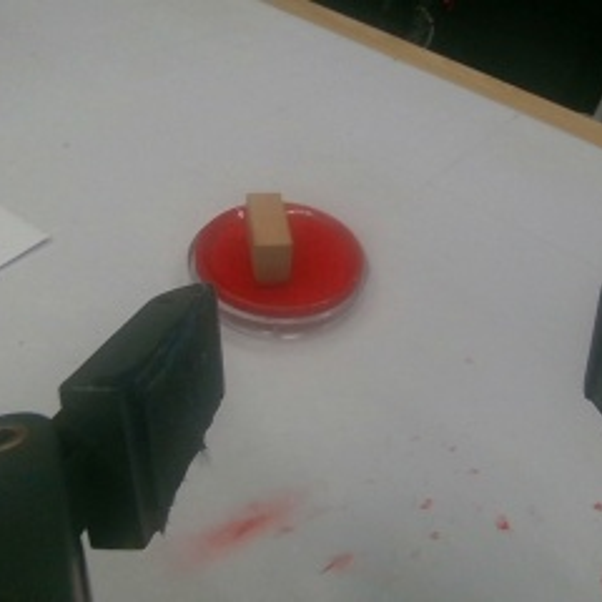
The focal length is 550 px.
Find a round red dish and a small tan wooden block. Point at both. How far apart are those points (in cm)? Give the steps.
Round red dish: pixel (302, 302), depth ~ 22.6 cm
Small tan wooden block: pixel (264, 209), depth ~ 22.9 cm
Difference across the image ~ 4.2 cm
Depth difference = 22.9 - 22.6 = 0.3 cm
Distance = sqrt(difference across the image**2 + depth difference**2) = sqrt(4.2**2 + 0.3**2) = 4.2 cm
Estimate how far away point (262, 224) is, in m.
0.221
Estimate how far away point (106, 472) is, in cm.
6.5
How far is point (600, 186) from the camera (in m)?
0.371
